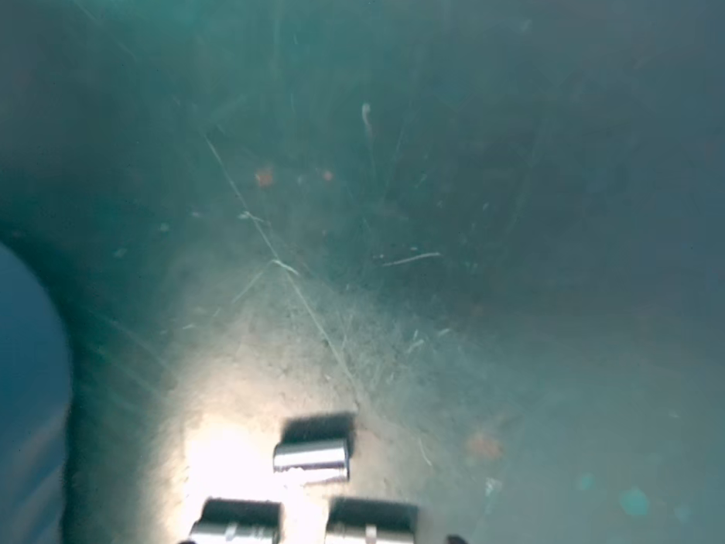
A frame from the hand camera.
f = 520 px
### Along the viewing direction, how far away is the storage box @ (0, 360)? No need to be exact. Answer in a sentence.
In this image, the depth of the storage box @ (0, 360) is roughly 4 inches.

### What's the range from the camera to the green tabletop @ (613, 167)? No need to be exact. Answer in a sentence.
The green tabletop @ (613, 167) lies at roughly 6 inches from the camera.

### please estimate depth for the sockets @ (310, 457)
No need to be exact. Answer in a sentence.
In camera coordinates, the sockets @ (310, 457) have a depth of 6 inches.

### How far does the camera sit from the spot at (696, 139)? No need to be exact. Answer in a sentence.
The depth of the spot at (696, 139) is 6 inches.

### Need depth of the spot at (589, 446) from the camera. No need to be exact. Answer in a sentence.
The depth at the spot at (589, 446) is 6 inches.

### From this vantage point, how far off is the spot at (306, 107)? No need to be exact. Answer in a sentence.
The distance between the lens and the spot at (306, 107) is 6 inches.

